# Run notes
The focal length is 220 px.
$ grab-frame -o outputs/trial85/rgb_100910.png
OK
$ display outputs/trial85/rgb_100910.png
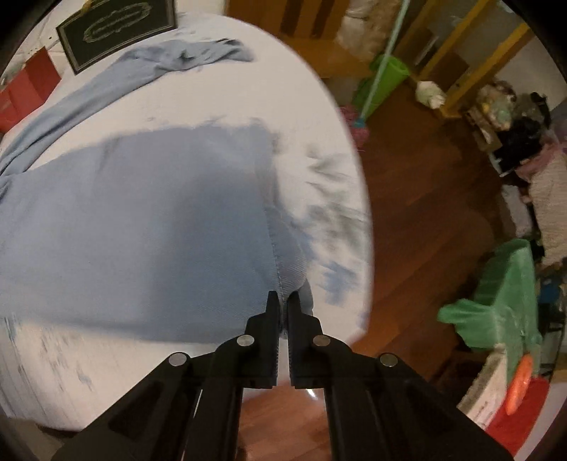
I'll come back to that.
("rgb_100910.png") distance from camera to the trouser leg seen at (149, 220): 176 mm
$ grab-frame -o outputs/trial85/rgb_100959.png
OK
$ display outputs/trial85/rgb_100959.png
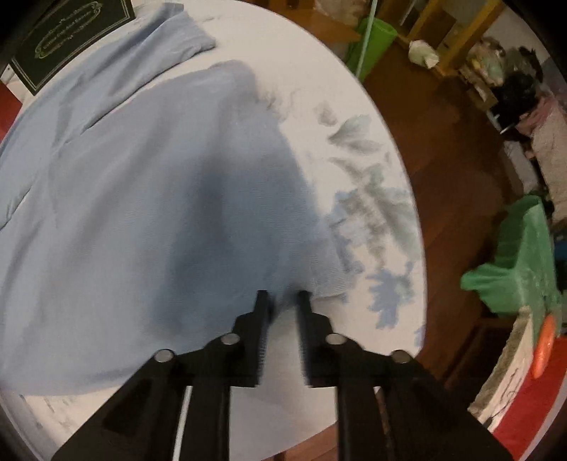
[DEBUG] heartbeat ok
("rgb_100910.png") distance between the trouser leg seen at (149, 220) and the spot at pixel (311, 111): 250 mm
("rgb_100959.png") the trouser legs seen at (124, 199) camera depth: 132 mm
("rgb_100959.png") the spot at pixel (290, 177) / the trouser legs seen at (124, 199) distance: 127 mm
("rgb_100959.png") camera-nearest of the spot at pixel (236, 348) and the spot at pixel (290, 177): the spot at pixel (236, 348)
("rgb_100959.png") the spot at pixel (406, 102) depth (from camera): 1090 mm
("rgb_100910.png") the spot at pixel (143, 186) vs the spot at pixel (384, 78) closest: the spot at pixel (143, 186)
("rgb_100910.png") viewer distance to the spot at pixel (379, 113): 1065 mm
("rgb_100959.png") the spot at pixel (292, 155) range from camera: 156 mm
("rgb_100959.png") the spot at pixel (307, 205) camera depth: 151 mm
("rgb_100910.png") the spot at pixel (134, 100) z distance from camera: 231 mm
